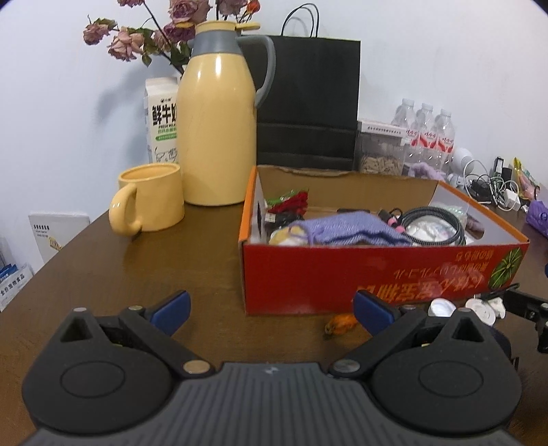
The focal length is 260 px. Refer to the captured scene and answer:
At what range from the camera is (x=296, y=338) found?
18.7cm

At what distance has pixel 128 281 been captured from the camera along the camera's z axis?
237mm

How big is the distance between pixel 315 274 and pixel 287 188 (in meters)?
0.229

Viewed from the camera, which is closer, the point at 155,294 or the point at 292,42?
the point at 155,294

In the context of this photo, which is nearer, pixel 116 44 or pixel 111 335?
pixel 111 335

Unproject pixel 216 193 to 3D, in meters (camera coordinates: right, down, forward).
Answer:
(-0.091, -0.058, 0.403)

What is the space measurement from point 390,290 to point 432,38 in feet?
2.370

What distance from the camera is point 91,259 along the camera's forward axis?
10.38 inches

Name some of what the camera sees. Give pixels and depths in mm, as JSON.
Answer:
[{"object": "purple cloth", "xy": [346, 230], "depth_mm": 196}, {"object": "red cardboard box", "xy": [370, 273], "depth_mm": 184}, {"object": "yellow mug", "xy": [149, 197], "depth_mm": 310}]

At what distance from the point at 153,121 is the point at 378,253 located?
46.5cm

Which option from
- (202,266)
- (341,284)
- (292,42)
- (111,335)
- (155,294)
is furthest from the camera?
(292,42)

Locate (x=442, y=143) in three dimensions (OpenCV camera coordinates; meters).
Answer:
(0.454, -0.229, 0.547)

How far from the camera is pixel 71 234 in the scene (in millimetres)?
767

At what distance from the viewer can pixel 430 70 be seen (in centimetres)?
50.2

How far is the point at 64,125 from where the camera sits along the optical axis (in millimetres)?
592

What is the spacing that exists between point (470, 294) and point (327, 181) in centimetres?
26.2

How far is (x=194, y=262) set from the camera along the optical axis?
0.896 feet

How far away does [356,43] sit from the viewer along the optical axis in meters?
0.401
